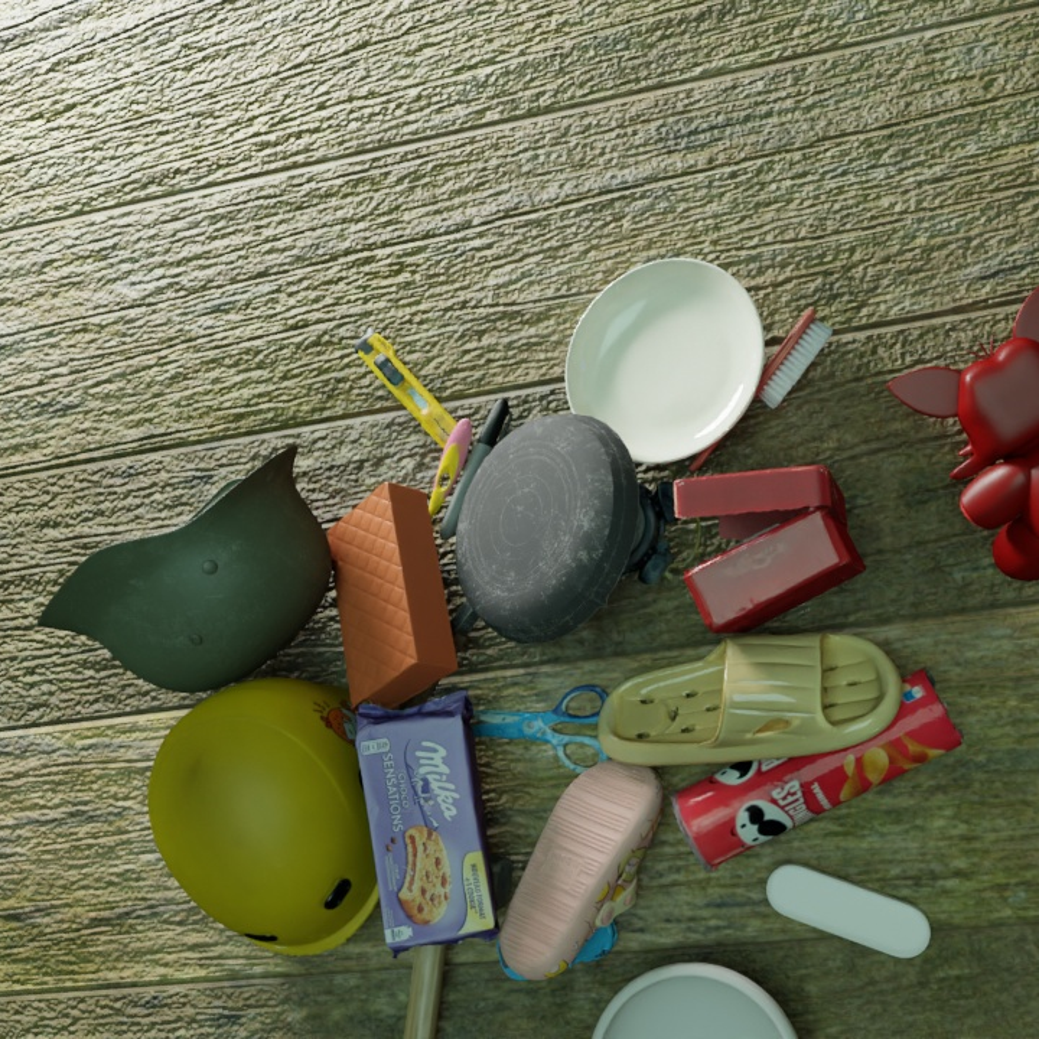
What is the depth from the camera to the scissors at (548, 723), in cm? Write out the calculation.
Edges: (472, 727), (607, 695)
Physical size parallel to the image plane ~ 12.2 cm
Size in pixels = sqrt((607 - 472)**2 + (727 - 695)**2) = 139 px
Focal length ~ 1320 px
Distance = focal length * physical size / size in pixels = 1320 * 12.2 / 139 = 115.9 cm
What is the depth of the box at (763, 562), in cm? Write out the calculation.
Edges: (684, 581), (860, 556)
Physical size parallel to the image plane ~ 14.1 cm
Size in pixels = sqrt((860 - 684)**2 + (581 - 556)**2) = 178 px
Distance = focal length * physical size / size in pixels = 1320 * 14.1 / 178 = 104.6 cm
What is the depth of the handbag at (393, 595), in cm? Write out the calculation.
Edges: (377, 487), (407, 702)
Physical size parallel to the image plane ~ 18.9 cm
Size in pixels = sqrt((407 - 377)**2 + (702 - 487)**2) = 217 px
Distance = focal length * physical size / size in pixels = 1320 * 18.9 / 217 = 115.0 cm
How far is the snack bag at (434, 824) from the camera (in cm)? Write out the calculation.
Edges: (410, 707), (444, 944)
Physical size parallel to the image plane ~ 19.8 cm
Size in pixels = sqrt((444 - 410)**2 + (944 - 707)**2) = 239 px
Distance = focal length * physical size / size in pixels = 1320 * 19.8 / 239 = 109.4 cm
